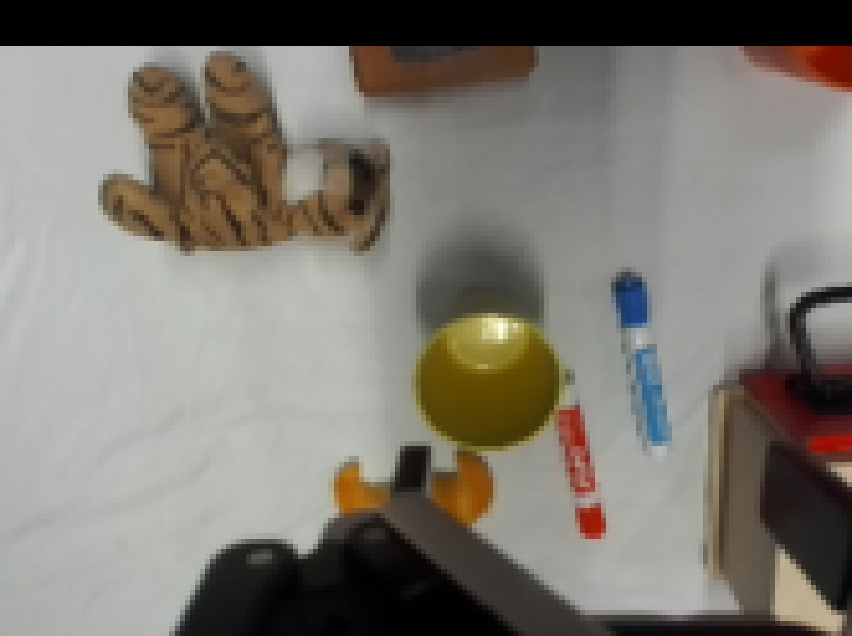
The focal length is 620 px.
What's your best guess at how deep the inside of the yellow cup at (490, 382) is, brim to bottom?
7 centimetres
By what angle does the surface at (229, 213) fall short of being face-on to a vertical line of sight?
28°
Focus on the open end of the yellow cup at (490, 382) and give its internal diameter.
7 centimetres
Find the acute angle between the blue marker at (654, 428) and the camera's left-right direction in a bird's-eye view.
73°
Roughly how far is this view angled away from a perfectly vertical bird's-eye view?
17°
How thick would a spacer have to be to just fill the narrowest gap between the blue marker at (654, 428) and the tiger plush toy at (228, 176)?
14 centimetres
